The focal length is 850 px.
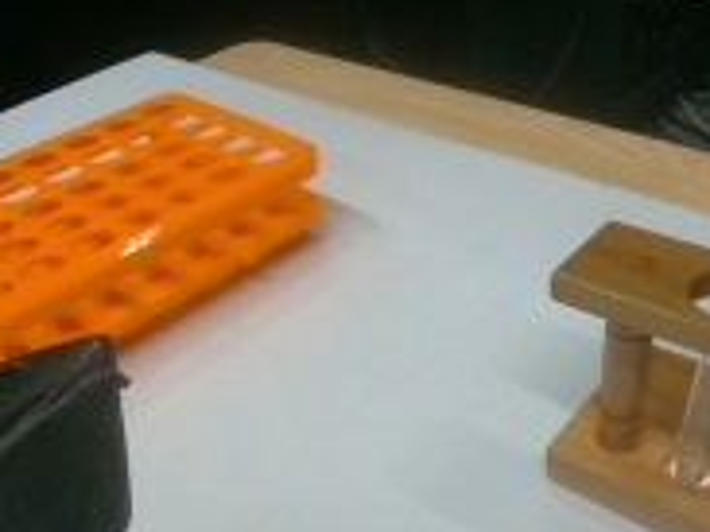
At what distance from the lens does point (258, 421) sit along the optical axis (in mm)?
322

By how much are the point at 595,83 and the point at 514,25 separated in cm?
22.5

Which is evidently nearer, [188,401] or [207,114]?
[188,401]

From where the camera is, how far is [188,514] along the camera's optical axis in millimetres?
290

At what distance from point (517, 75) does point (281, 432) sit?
1.402 meters

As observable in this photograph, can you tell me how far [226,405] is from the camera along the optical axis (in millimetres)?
332

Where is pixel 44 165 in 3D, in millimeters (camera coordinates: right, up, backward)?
(-148, 48, -429)

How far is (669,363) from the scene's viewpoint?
29.5cm

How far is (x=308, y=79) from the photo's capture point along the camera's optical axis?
25.77 inches

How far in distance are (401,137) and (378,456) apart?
0.838 feet

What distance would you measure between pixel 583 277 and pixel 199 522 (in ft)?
0.502

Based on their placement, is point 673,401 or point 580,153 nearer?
point 673,401

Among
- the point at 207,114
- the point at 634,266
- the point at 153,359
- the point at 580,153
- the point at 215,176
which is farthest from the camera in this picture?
the point at 580,153

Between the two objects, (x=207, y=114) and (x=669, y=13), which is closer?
(x=207, y=114)

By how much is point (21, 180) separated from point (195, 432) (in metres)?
0.162

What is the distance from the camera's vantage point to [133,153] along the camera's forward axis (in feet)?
1.374

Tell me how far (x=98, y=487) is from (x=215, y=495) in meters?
0.222

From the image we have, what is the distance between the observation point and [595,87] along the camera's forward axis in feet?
5.443

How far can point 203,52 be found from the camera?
62.81 inches

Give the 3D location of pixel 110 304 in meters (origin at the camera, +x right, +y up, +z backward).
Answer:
(-0.099, -0.017, -0.360)

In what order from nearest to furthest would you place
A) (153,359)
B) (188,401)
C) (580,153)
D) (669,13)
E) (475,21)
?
(188,401), (153,359), (580,153), (475,21), (669,13)

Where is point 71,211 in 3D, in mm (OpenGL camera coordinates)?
(-119, 22, -377)

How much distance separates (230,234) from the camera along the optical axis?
0.398 metres
